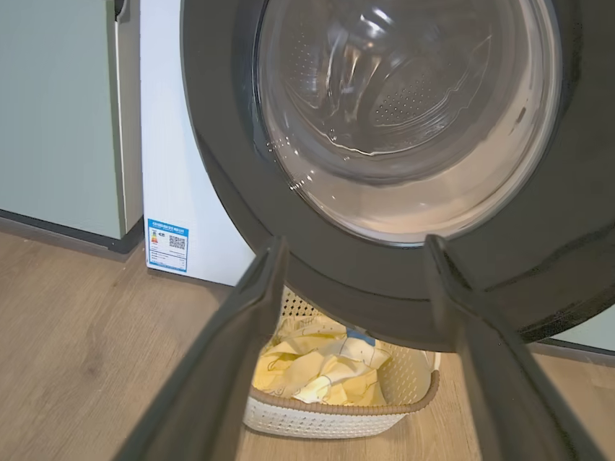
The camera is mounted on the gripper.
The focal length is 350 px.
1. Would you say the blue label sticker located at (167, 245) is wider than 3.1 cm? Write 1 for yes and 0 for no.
1
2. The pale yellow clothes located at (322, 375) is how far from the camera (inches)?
Close to 17.0 in.
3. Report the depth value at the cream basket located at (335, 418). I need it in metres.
Roughly 0.440 m from the viewpoint.
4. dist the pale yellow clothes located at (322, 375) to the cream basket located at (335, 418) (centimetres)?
Close to 6.1 cm.
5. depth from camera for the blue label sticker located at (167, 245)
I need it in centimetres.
Close to 60.3 cm.
